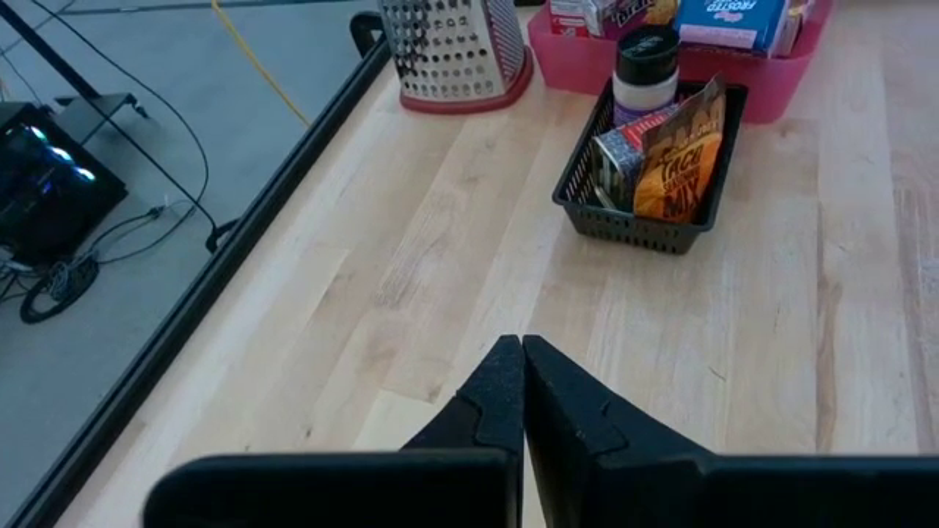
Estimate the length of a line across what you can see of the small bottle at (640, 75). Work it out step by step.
Physical size ≈ 4.5 cm
Opposite edges: (614, 74), (677, 77)
Size in pixels = √((677 - 614)² + (77 - 74)²) = 63 px
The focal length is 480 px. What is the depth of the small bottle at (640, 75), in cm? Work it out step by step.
Depth = focal length · physical size / size in pixels = 480 · 4.5 / 63 = 34.3 cm
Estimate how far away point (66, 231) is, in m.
1.972
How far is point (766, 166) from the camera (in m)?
0.390
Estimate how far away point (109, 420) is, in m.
0.383
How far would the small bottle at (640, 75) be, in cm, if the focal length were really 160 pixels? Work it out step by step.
Depth = focal length · physical size / size in pixels = 160 · 4.5 / 63 = 11.4 cm
